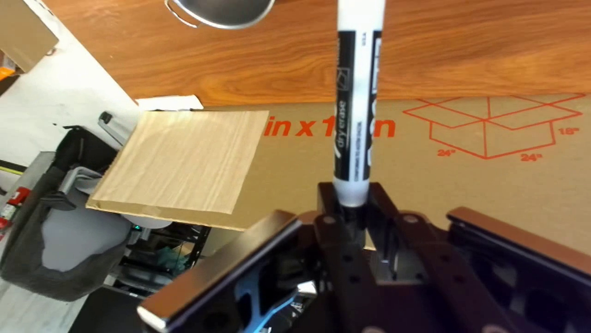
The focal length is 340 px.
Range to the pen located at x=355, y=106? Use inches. 5.4 inches
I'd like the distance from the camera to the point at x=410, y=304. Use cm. 8.7 centimeters
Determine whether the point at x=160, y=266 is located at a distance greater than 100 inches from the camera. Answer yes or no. No
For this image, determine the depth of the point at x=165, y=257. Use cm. 220.8 centimeters
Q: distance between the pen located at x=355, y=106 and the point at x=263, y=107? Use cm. 31.5 centimeters
